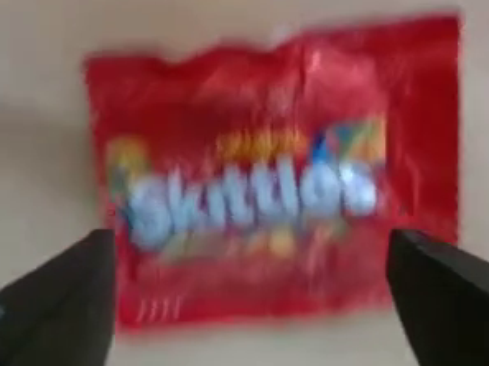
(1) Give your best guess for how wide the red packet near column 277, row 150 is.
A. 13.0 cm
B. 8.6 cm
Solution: B
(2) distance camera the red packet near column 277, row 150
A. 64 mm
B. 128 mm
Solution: B
